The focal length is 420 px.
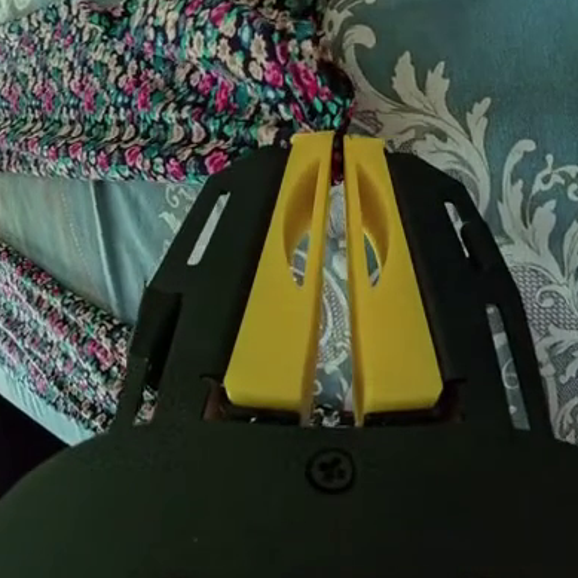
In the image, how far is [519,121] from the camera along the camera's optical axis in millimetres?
209

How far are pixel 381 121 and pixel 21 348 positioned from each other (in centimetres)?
67.5

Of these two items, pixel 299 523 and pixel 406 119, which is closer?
pixel 299 523

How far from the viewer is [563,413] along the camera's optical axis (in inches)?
10.19

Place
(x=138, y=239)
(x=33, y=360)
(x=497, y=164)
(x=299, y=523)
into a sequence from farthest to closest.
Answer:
(x=33, y=360)
(x=138, y=239)
(x=497, y=164)
(x=299, y=523)

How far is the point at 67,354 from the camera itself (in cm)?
53.2

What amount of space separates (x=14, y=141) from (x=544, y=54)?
56.3 cm

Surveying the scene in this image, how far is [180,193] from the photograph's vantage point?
0.355 m

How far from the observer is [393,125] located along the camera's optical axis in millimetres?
246

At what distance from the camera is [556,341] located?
24.5 centimetres

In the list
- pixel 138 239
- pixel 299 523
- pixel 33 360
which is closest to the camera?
pixel 299 523

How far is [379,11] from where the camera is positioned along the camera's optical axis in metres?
0.222

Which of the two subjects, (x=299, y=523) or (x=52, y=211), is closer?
(x=299, y=523)

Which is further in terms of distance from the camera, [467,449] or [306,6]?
[306,6]

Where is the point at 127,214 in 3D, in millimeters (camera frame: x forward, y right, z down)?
(401, -164, -67)

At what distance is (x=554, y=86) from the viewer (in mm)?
191

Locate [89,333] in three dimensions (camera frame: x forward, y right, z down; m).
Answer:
(0.465, -0.228, 0.062)

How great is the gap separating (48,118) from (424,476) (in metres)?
0.512

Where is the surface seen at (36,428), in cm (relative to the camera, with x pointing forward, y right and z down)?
(85.7, -56.1, 35.0)

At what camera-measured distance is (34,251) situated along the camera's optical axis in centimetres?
52.9

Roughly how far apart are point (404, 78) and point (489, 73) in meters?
0.055

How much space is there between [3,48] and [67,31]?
177mm

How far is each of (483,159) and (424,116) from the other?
0.047m
